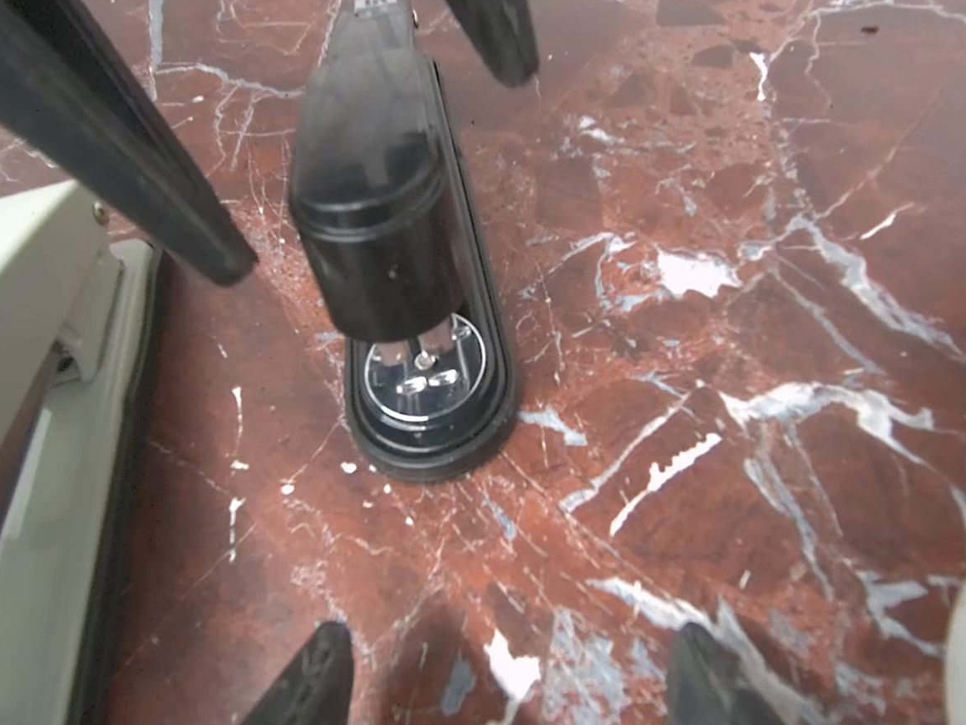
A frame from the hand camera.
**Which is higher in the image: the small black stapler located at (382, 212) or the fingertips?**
The small black stapler located at (382, 212) is higher in the image.

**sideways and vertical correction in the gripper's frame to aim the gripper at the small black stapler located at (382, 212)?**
Shift 1.7 centimeters to the left and 6.3 centimeters up.

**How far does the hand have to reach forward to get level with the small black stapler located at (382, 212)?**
Looks like 2.3 centimeters.

